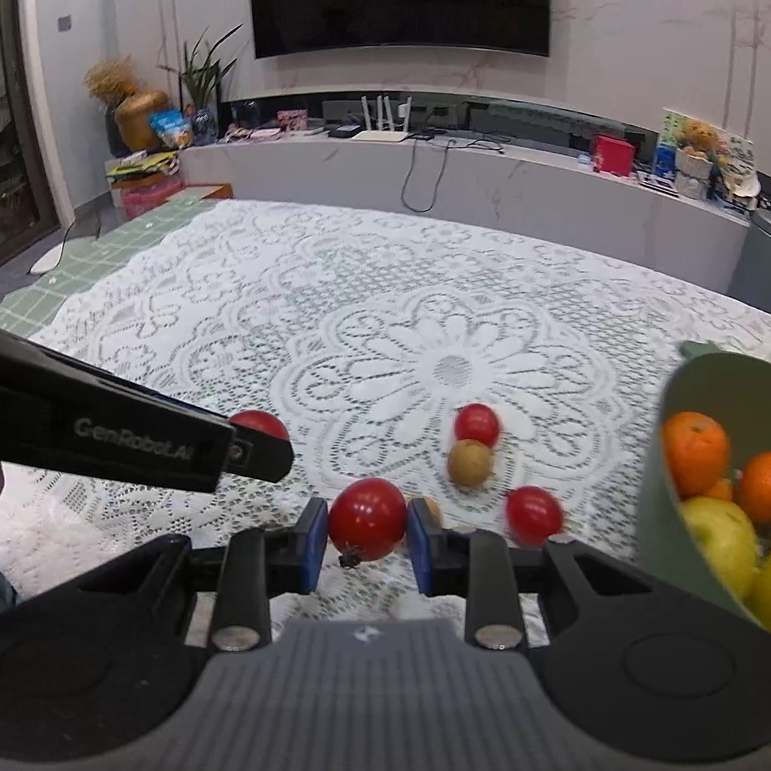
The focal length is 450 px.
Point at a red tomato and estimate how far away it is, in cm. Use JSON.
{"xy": [366, 517], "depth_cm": 14.1}
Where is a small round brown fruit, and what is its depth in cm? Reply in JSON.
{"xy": [469, 460], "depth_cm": 23.8}
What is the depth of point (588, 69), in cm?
114.1
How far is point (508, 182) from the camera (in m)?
1.37
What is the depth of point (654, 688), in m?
0.04
